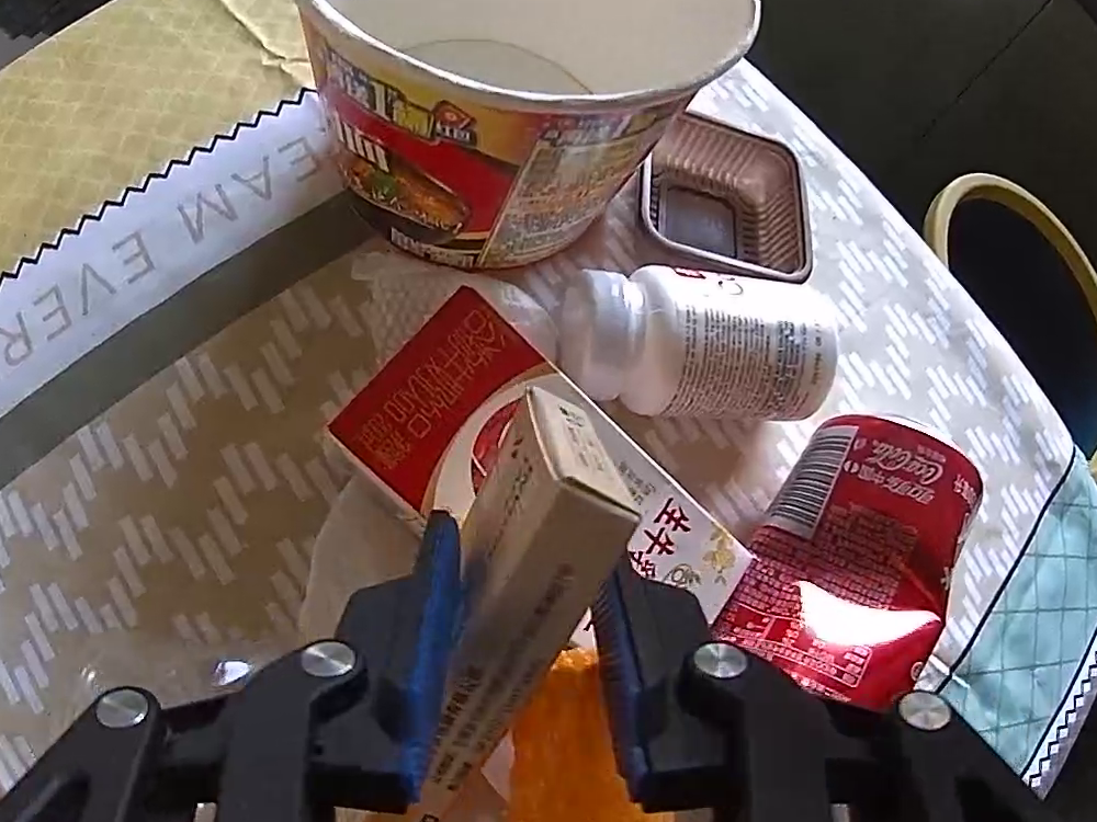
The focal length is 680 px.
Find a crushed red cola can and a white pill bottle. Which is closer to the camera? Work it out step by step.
Crushed red cola can: pixel (840, 597), depth ≈ 16.6 cm
White pill bottle: pixel (657, 340), depth ≈ 18.9 cm
Comparison: 16.6 < 18.9
Closer to the camera: crushed red cola can
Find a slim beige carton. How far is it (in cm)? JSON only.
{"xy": [554, 518], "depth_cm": 9.1}
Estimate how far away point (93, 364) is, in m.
0.20
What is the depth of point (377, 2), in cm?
21.5
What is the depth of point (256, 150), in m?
0.23
